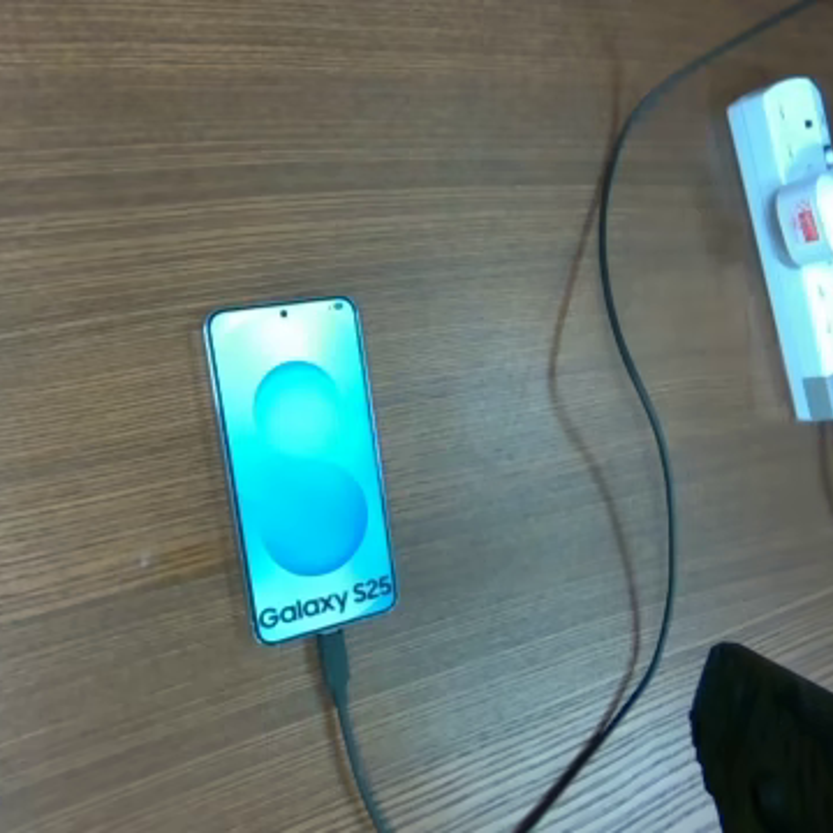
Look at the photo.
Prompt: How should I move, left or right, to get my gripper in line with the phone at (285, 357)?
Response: Left

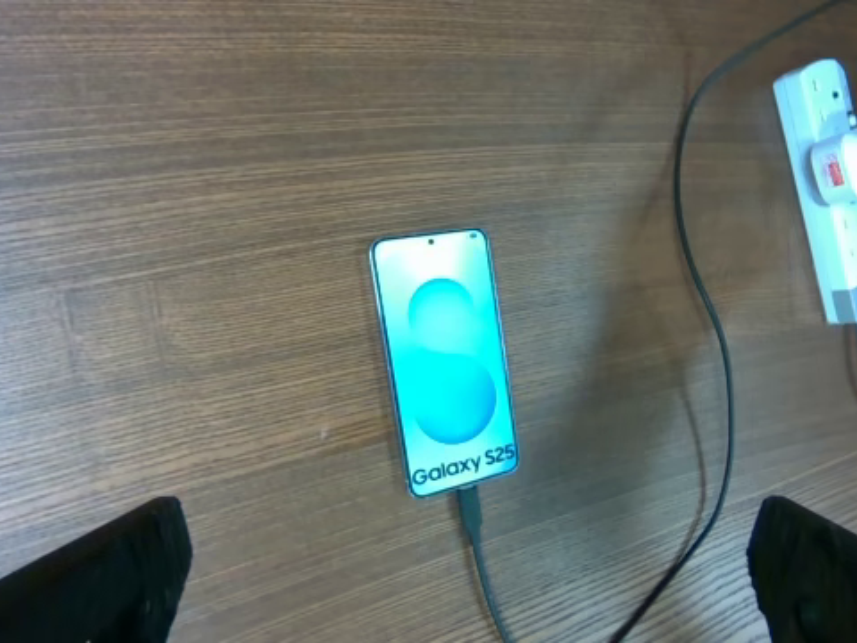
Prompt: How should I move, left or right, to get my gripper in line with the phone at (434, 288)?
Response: Left

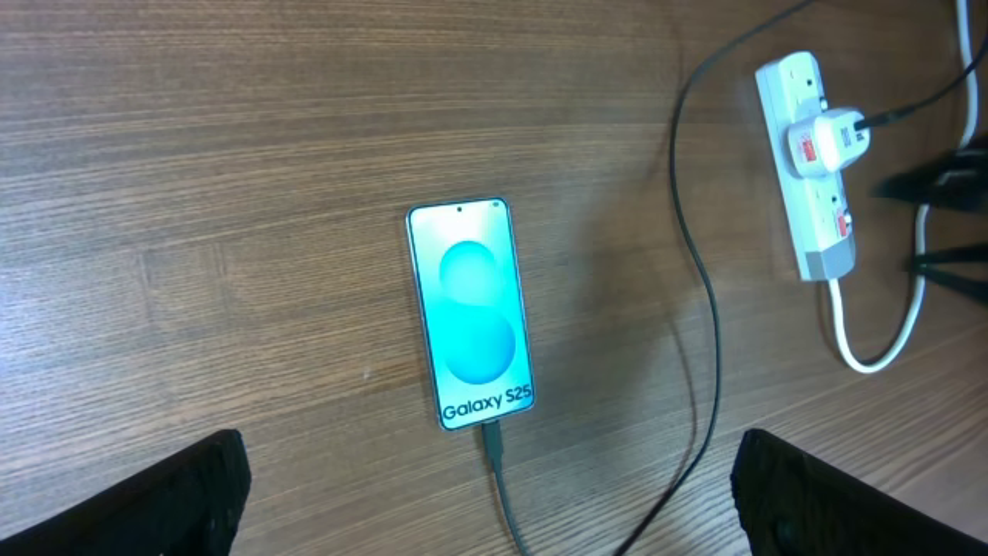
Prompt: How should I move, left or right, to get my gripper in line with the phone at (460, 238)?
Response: Left

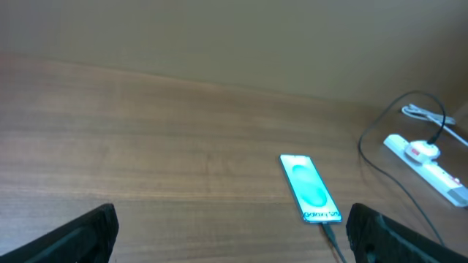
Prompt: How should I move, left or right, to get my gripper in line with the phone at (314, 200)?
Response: Right

